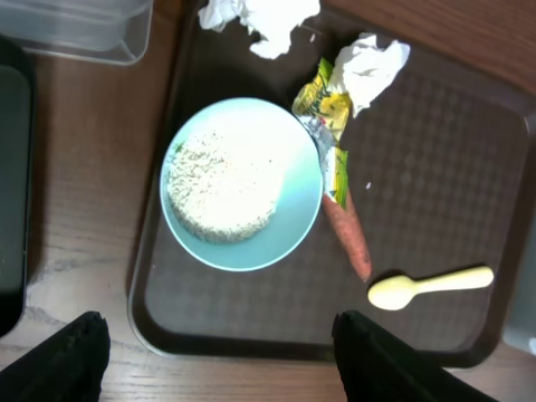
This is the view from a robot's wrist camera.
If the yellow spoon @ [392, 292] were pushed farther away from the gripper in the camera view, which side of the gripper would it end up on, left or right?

right

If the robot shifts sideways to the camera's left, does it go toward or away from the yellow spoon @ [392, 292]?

away from

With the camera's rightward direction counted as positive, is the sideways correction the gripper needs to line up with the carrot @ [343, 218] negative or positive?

positive

